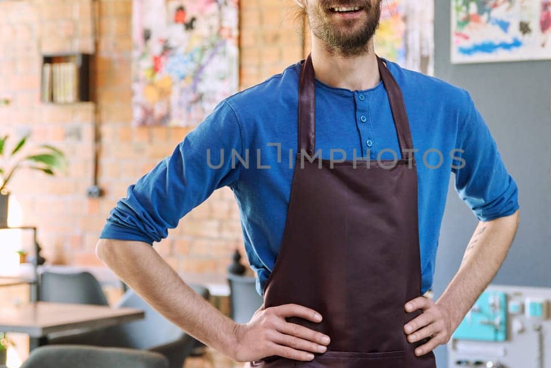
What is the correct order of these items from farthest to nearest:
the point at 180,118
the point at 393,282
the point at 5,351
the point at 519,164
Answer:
the point at 180,118 > the point at 5,351 > the point at 519,164 > the point at 393,282

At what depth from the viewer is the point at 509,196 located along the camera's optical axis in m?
1.78

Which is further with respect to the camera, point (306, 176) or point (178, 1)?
point (178, 1)

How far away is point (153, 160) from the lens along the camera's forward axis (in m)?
6.29

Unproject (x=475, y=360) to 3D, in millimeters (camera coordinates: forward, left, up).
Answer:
(3394, -675, -596)

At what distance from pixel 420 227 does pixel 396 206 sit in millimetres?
93

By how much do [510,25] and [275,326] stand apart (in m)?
2.26

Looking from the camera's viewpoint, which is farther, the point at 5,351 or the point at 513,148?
the point at 5,351

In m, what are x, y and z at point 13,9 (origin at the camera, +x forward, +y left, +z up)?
(6.87, 1.76, 1.17)

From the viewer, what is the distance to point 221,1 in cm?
602

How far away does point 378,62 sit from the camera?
164 cm

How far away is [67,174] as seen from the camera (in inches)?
261

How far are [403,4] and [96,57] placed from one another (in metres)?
2.16

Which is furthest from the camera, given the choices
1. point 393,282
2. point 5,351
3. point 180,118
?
point 180,118

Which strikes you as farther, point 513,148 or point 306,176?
point 513,148

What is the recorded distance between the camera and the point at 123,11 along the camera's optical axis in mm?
6418

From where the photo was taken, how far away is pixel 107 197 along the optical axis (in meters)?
6.48

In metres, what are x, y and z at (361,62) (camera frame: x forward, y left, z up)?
(1.61, -0.14, 0.19)

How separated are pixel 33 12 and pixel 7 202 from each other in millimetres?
2394

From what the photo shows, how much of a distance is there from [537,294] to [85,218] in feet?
12.6

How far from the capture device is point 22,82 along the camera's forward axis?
6836mm

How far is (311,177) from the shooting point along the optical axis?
5.03 ft

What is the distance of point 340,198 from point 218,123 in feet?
0.74
